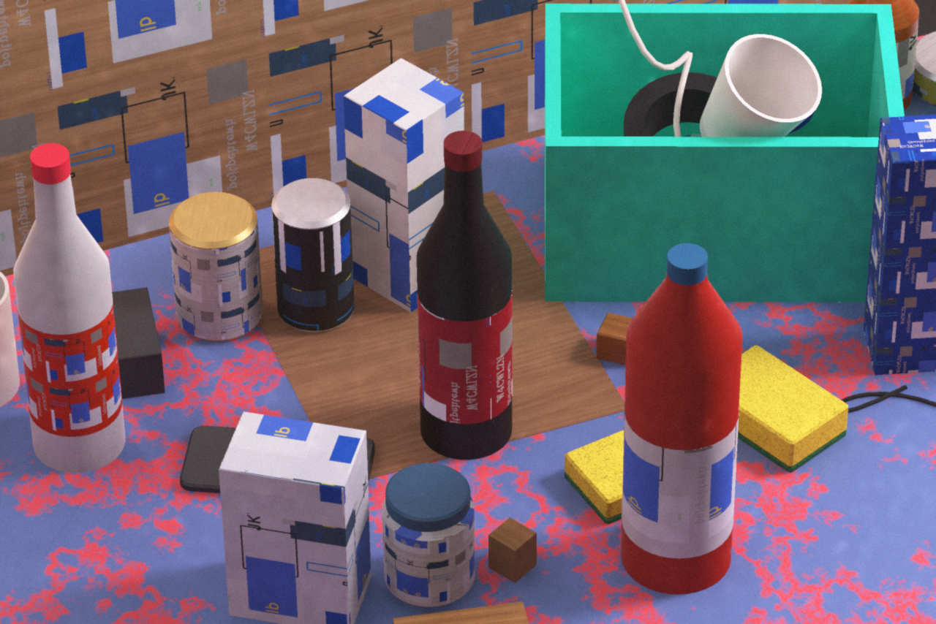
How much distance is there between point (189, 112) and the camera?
12.081 ft

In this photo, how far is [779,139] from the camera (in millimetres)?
3122

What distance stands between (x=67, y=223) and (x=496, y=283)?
34.0cm

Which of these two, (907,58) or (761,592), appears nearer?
(761,592)

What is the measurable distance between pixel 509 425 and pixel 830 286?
12.78 inches

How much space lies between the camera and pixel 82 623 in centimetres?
294.2

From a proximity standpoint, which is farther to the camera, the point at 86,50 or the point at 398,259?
the point at 86,50

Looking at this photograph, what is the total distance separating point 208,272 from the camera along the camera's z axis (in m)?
3.14

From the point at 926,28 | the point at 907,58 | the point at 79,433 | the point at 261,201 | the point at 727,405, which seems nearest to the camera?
the point at 727,405

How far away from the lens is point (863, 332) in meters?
3.20

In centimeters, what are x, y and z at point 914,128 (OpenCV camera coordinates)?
(36.1, -14.9, 303.8)

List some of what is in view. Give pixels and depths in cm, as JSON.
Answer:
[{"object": "box", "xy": [137, 344], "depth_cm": 312.4}, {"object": "sponge", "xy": [786, 411], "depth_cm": 307.0}]

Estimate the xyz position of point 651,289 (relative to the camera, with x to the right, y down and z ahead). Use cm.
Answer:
(15.7, -1.9, 321.9)

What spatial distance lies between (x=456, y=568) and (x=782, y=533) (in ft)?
0.90

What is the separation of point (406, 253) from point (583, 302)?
16.5 centimetres

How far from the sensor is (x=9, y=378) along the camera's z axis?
3.13 m

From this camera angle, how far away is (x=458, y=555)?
292.0 centimetres

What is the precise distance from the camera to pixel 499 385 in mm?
3041
